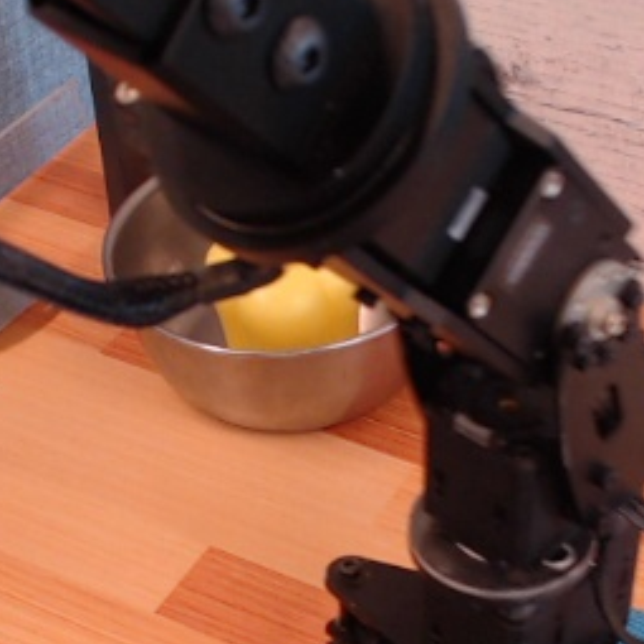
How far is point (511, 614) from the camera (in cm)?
32.3
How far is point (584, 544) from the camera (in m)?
0.322
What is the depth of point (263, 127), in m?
0.198
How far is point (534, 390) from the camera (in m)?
0.306
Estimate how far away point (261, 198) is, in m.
0.209
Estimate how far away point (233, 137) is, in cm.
19.4
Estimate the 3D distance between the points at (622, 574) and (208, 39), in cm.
19.7
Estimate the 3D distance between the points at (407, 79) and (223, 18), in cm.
3.0
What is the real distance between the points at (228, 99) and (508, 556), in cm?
14.4
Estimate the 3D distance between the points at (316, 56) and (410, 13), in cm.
1.5
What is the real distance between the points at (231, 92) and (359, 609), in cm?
19.7
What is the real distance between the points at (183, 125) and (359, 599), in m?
0.174
